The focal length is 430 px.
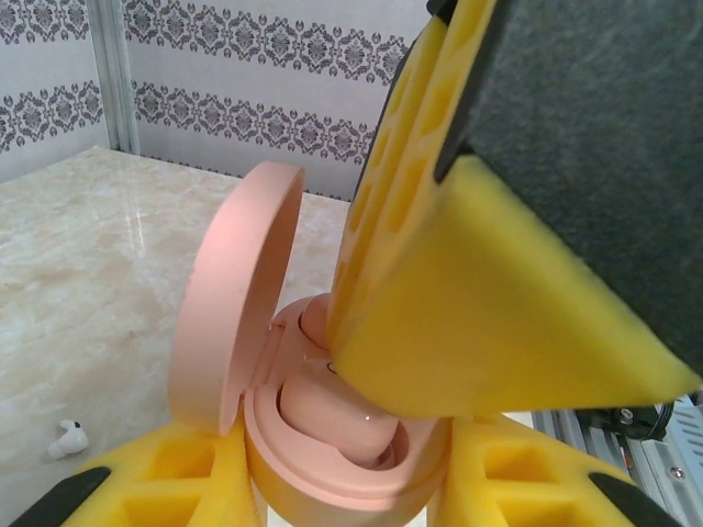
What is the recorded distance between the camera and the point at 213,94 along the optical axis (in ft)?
2.415

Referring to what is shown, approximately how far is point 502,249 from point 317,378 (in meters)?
0.047

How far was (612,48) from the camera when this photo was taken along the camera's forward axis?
38mm

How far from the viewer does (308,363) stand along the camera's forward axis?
0.082 meters

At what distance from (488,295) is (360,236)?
1.31 inches

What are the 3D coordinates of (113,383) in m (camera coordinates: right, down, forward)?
(-0.184, 0.093, 0.343)

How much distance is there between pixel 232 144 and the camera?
772mm

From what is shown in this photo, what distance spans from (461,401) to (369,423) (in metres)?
0.019

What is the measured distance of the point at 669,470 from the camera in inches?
13.34

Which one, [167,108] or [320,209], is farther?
[167,108]

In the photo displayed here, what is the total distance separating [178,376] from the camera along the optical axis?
0.202 feet

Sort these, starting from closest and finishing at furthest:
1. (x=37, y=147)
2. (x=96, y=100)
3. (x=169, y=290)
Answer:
(x=169, y=290) < (x=37, y=147) < (x=96, y=100)

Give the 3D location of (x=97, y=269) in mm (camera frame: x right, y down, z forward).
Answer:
(-267, 3, 463)

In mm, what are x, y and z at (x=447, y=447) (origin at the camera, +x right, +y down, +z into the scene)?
(18, 31, 74)

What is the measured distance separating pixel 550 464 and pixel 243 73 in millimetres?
756

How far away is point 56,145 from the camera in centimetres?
68.4

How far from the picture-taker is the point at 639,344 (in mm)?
42

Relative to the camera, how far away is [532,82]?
0.038m

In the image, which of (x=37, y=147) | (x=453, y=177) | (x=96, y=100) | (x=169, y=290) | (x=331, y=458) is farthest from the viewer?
(x=96, y=100)

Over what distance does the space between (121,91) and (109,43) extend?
7.7 centimetres

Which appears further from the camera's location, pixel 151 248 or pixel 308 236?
pixel 308 236

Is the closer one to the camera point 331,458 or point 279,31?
point 331,458

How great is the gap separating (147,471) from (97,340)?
1.211ft
